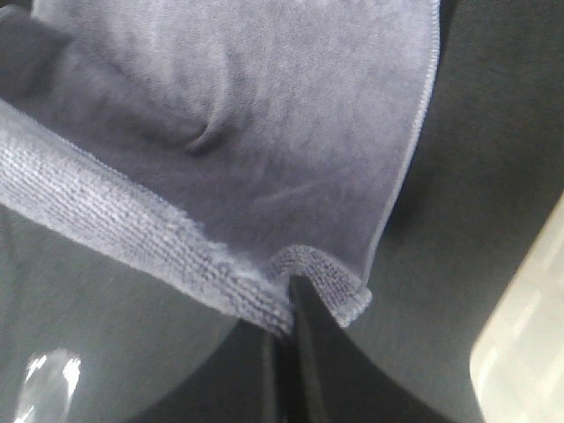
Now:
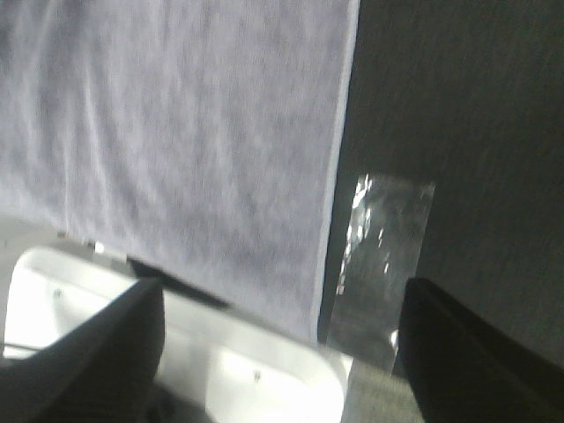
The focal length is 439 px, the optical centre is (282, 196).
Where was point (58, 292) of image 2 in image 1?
out of view
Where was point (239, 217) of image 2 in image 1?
out of view
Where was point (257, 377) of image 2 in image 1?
out of view
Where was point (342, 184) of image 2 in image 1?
out of view
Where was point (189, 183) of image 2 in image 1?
out of view
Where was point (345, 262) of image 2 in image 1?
out of view
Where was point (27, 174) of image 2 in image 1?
out of view
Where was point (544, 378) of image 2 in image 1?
on the gripper
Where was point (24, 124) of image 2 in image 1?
out of view
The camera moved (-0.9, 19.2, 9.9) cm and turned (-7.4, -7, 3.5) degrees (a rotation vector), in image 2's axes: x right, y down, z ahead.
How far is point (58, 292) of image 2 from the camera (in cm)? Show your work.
Same point in image 1: out of view, so can't triangulate
Depth by eye ≈ 57.6 cm
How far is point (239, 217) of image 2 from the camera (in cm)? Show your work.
Same point in image 1: out of view, so can't triangulate
Depth by eye ≈ 29.2 cm
